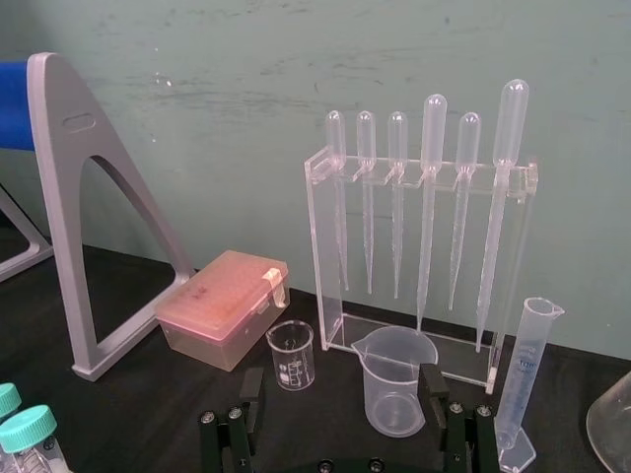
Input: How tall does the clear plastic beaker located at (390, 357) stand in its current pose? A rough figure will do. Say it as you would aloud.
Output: seven centimetres
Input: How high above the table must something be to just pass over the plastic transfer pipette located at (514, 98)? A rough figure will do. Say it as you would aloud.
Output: twenty-four centimetres
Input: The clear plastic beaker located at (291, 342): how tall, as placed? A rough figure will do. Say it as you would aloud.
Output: five centimetres
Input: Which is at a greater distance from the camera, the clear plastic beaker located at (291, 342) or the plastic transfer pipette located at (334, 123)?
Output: the clear plastic beaker
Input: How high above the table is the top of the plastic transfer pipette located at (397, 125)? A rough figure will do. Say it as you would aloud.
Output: twenty-two centimetres
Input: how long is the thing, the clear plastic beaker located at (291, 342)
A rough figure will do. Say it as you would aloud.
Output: six centimetres
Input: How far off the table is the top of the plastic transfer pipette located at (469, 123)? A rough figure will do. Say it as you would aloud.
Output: twenty-two centimetres
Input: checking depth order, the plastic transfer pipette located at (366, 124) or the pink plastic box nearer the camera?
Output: the plastic transfer pipette
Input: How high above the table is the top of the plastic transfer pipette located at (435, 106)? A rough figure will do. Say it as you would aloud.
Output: twenty-three centimetres
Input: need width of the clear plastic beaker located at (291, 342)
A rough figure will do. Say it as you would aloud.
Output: three centimetres
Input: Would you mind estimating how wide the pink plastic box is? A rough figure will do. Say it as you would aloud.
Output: thirteen centimetres
